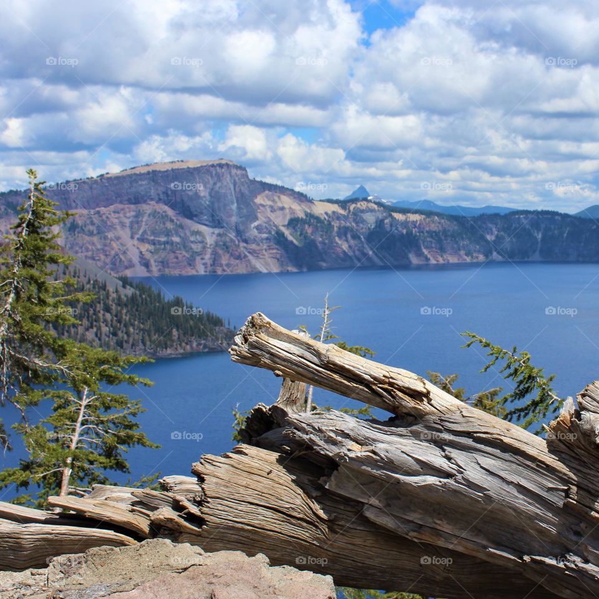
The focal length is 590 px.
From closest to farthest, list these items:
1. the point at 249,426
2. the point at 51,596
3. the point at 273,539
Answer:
the point at 51,596
the point at 273,539
the point at 249,426

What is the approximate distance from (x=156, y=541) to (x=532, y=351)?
241 ft

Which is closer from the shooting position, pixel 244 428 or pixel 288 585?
pixel 288 585

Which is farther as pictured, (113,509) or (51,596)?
(113,509)

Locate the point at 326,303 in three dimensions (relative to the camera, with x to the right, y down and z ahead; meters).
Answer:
(0.83, 0.12, 18.11)

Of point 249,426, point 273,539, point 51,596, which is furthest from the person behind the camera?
point 249,426

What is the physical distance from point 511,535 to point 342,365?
2.93 metres

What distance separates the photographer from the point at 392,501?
7.55 meters

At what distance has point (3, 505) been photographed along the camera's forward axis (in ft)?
26.6

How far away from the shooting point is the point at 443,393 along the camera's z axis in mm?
8008

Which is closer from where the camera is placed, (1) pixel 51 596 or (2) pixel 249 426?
(1) pixel 51 596

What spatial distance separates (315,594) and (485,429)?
9.42 ft

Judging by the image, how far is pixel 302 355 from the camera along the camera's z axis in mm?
8164

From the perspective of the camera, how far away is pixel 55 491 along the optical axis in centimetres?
2039

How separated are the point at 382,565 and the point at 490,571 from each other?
4.64 feet

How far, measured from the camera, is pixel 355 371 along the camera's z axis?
794 centimetres

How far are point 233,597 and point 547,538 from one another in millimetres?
3757

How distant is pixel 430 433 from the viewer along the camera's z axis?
7652mm

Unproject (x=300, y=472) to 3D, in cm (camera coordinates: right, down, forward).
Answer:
(1, 240, 820)

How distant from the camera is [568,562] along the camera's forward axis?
6887mm

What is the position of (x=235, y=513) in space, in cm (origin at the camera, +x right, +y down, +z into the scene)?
(-83, 278, 767)

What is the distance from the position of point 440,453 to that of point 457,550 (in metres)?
1.22

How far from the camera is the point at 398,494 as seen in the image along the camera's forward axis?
7.54 metres
